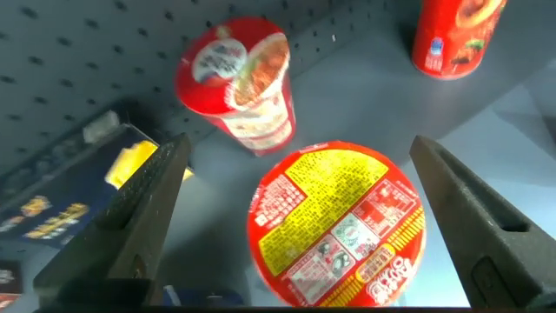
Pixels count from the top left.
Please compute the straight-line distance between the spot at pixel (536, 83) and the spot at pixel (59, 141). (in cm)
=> 45.8
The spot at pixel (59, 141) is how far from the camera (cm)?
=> 26.1
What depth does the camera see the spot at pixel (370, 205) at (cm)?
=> 15.4
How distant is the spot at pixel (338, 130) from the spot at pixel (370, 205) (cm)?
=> 16.3
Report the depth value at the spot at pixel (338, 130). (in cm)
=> 30.7
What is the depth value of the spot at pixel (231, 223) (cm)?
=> 29.5
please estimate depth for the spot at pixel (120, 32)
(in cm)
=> 22.7
